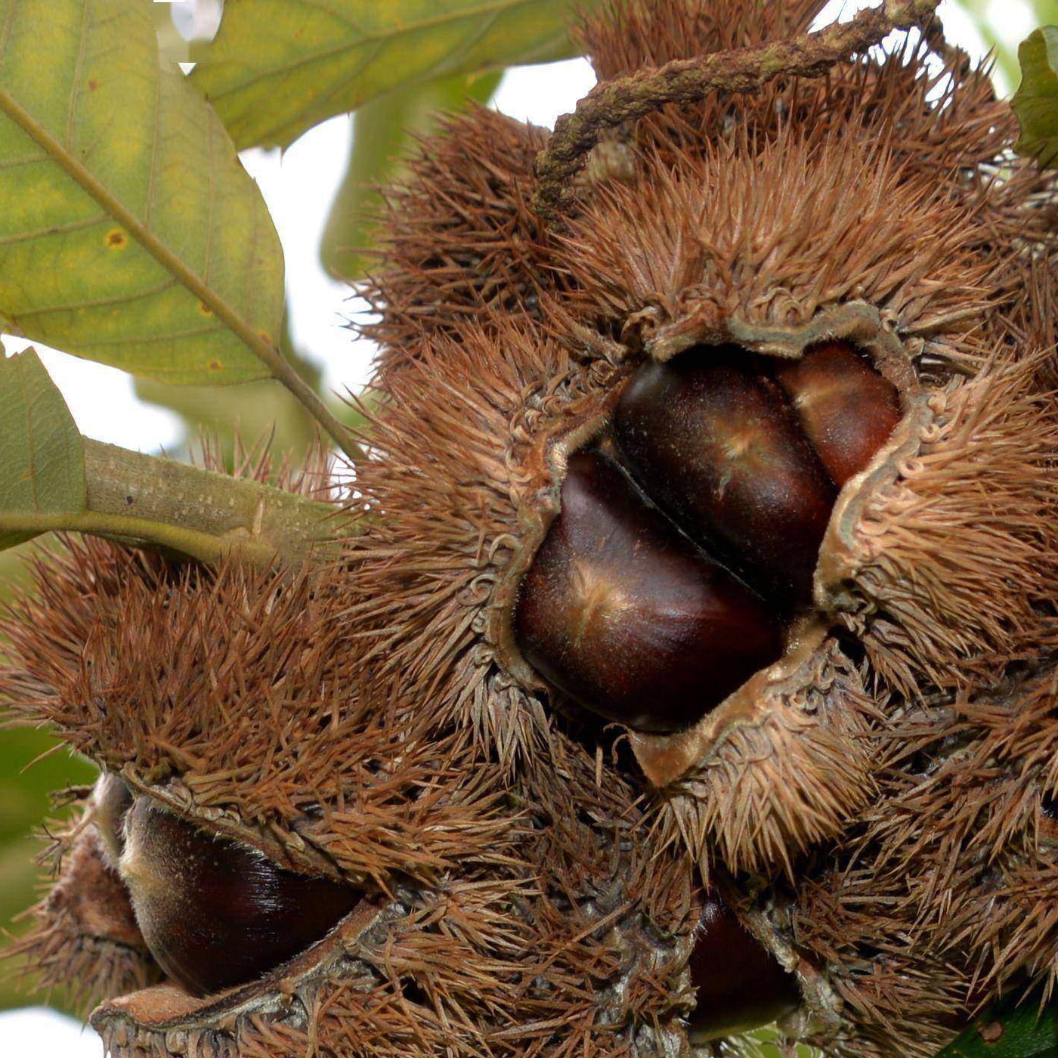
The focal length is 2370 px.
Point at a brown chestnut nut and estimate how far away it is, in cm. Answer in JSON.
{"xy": [635, 610], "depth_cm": 25.0}
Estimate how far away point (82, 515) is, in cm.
26.5
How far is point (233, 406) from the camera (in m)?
0.433
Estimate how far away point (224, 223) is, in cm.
30.6
